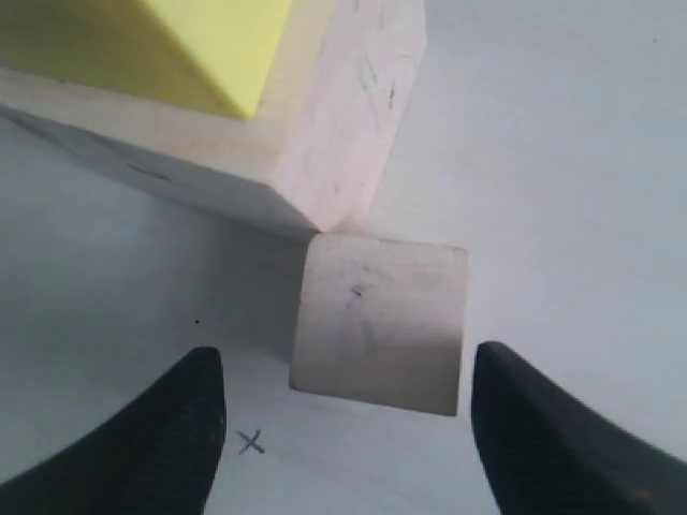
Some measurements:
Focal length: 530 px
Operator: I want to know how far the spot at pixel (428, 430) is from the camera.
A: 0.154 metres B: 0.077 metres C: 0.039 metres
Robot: A
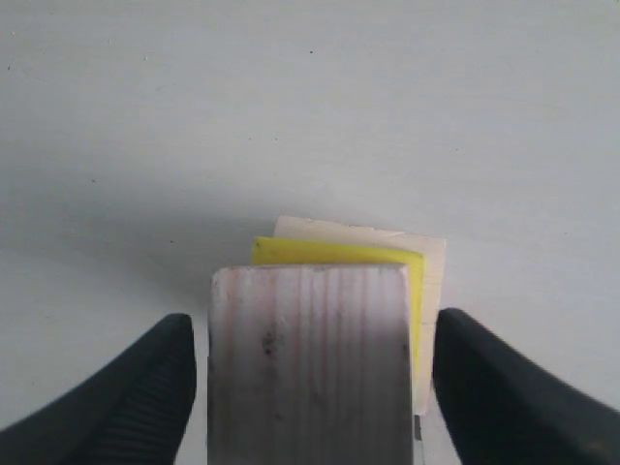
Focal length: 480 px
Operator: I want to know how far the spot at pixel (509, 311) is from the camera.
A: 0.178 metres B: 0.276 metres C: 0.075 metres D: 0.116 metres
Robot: B
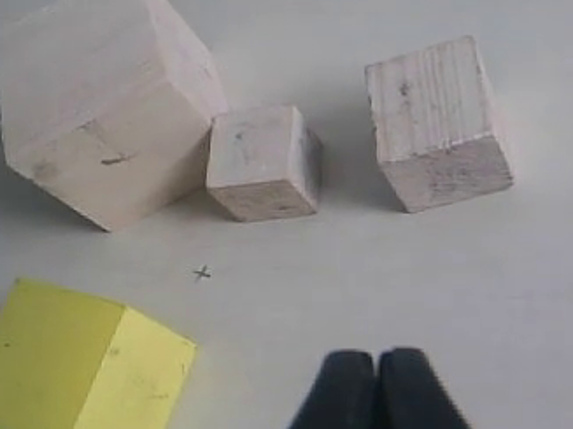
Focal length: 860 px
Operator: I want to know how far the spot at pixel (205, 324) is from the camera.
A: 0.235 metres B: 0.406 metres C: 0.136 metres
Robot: B
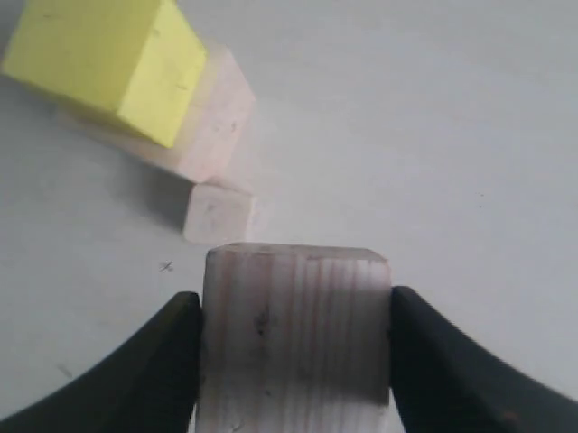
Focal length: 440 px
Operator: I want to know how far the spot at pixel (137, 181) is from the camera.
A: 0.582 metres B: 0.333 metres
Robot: B
